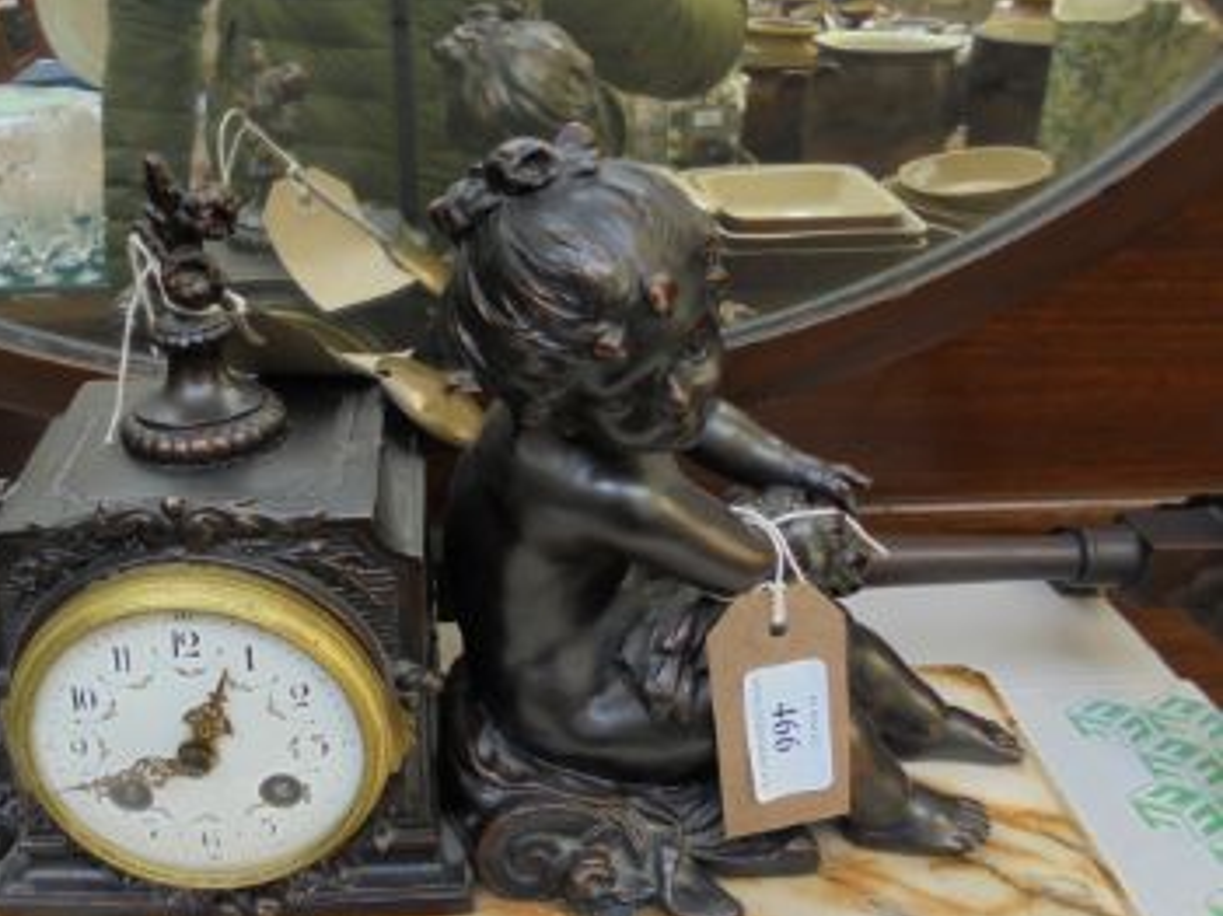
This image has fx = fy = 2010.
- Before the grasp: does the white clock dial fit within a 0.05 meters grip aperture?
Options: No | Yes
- No
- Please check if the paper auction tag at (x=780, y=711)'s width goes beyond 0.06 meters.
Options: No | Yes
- No
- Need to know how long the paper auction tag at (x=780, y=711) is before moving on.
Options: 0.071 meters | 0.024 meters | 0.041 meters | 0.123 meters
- 0.071 meters
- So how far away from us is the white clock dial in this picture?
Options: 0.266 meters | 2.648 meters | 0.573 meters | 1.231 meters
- 0.573 meters
